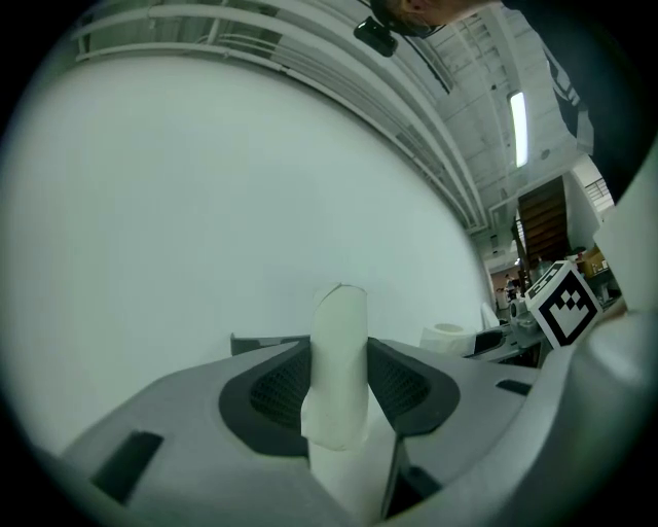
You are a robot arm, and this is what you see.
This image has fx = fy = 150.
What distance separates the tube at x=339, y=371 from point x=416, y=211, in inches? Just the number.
42.9
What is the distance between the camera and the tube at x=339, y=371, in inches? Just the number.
3.9
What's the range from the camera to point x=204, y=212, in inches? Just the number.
9.9
